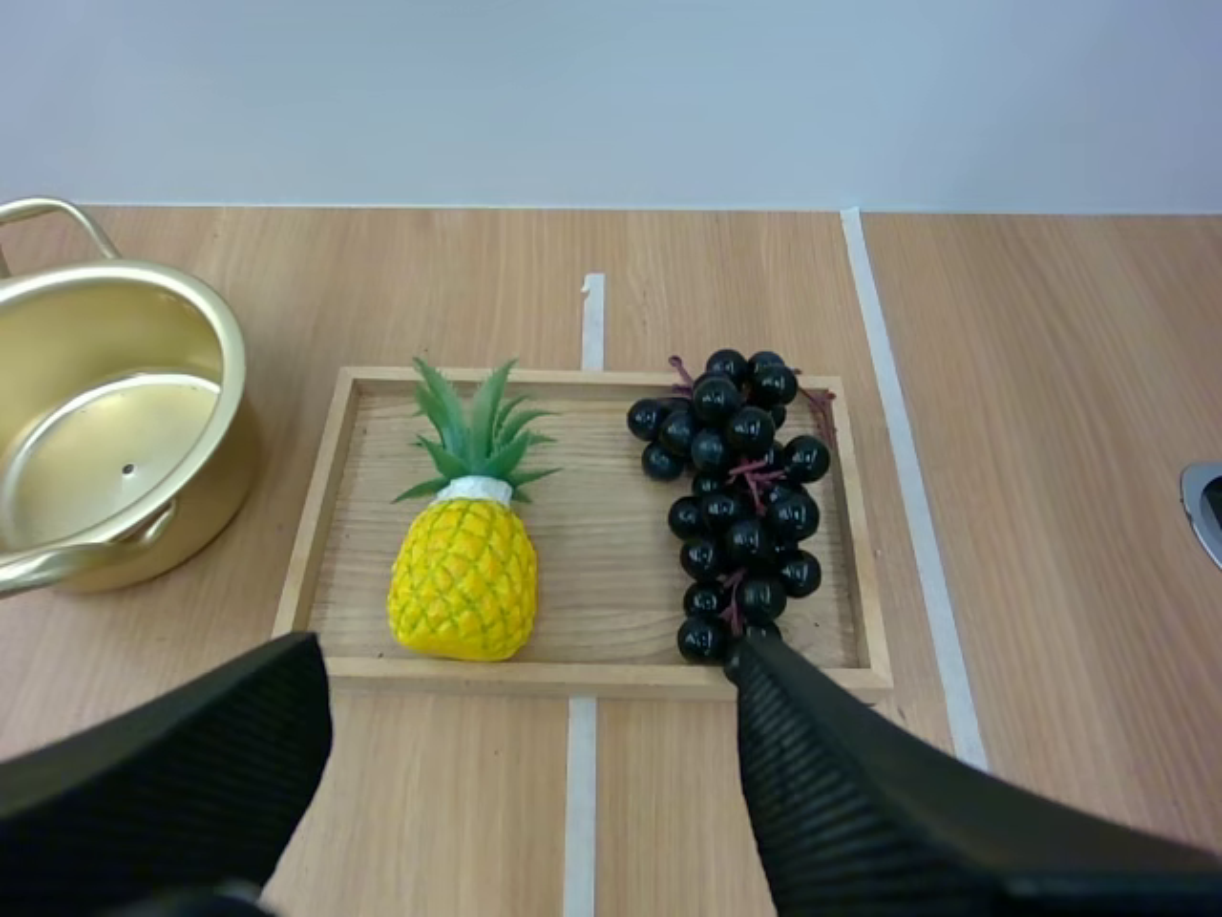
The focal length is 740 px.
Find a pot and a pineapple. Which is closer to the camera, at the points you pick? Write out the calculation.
Pot: pixel (125, 415), depth ~ 38.9 cm
Pineapple: pixel (461, 602), depth ~ 27.8 cm
Compare the depths: 27.8 < 38.9
Closer to the camera: pineapple
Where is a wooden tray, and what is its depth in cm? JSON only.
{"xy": [613, 583], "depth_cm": 34.1}
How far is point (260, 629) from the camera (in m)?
0.337
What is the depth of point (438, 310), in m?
0.433
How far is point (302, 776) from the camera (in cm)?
10.7
